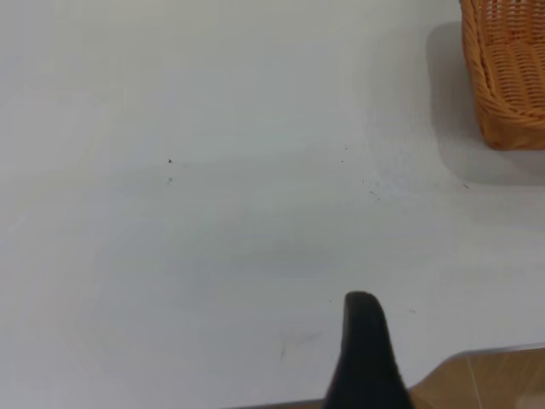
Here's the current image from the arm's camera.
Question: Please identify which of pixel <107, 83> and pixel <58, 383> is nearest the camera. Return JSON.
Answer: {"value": "pixel <58, 383>"}

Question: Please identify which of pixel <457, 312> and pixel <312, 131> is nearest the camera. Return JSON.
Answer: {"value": "pixel <457, 312>"}

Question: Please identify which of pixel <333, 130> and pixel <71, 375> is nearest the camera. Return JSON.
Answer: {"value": "pixel <71, 375>"}

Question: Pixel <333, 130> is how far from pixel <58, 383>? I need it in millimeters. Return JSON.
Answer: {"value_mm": 325}

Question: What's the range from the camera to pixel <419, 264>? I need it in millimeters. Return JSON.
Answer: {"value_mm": 445}

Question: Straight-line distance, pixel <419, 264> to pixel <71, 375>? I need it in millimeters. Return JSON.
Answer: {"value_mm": 295}

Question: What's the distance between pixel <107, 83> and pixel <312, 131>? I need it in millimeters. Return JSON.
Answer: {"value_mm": 220}

